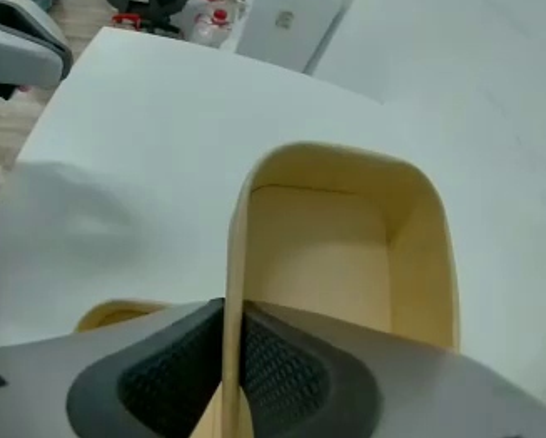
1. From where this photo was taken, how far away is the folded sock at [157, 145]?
not in this picture
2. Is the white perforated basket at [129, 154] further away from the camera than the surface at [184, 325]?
not in view
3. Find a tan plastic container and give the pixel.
[341, 246]
